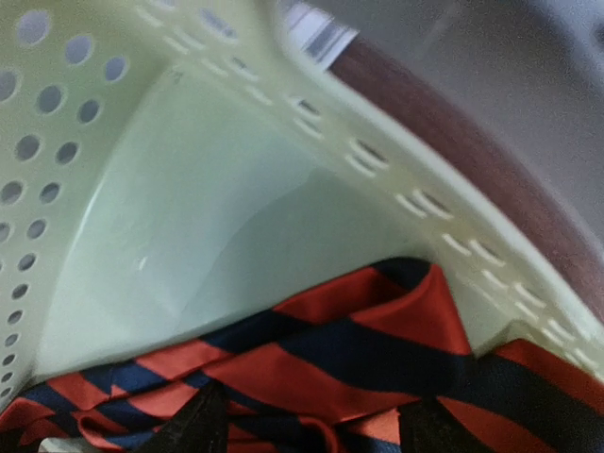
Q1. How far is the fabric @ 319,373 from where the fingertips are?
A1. 1.5 centimeters

